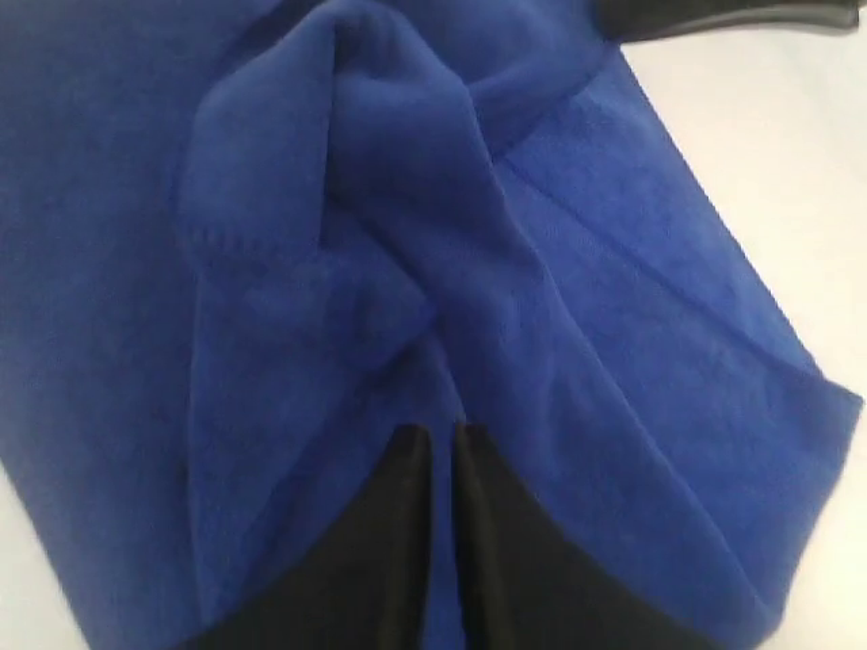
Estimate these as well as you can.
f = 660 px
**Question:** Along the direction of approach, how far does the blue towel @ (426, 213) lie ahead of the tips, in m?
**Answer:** about 0.130 m

